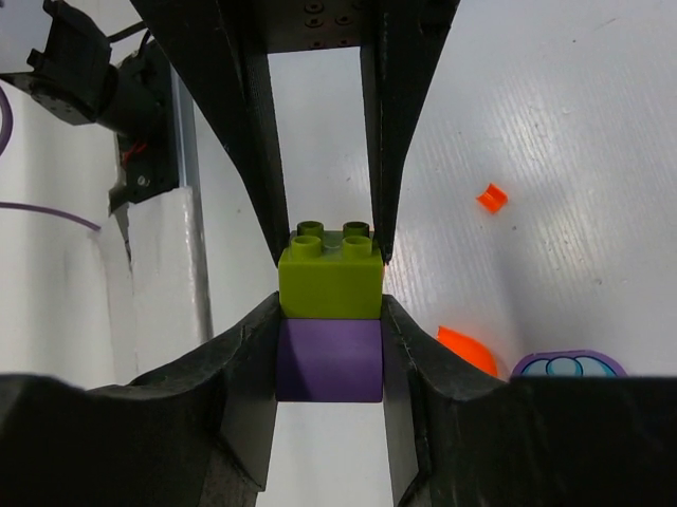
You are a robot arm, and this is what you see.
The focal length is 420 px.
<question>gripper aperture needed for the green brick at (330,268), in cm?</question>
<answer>~3.1 centimeters</answer>
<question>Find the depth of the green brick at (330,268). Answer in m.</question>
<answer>~0.124 meters</answer>
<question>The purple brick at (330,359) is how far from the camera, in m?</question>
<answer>~0.124 meters</answer>
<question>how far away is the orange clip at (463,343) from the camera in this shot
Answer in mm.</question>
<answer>~282 millimeters</answer>
